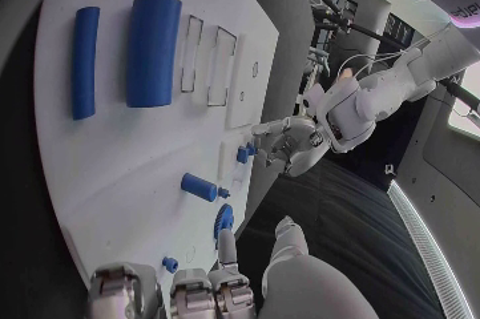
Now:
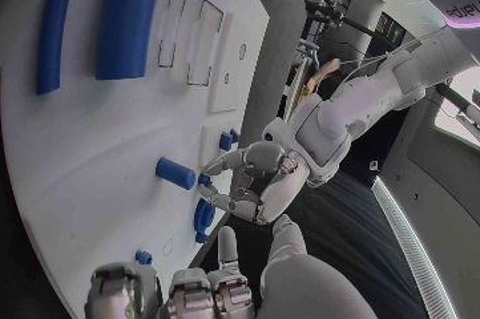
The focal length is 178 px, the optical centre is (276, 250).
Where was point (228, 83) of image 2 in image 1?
[243, 100]
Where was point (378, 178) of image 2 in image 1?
[394, 182]
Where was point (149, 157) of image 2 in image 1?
[175, 173]
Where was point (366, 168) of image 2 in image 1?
[381, 171]
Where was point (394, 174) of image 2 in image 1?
[409, 177]
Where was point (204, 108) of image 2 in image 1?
[222, 125]
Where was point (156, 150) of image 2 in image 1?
[180, 167]
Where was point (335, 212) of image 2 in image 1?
[351, 217]
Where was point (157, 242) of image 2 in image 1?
[182, 249]
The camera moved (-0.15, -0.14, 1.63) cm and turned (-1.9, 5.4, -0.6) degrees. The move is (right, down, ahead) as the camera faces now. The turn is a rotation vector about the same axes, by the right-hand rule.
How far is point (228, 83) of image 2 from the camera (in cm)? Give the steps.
Match in image 1: (243, 100)
Lens distortion: too large to triangulate
Estimated depth: about 21.3 cm
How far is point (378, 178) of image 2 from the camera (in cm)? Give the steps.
Match in image 1: (394, 182)
Lens distortion: too large to triangulate
Estimated depth: about 264.7 cm
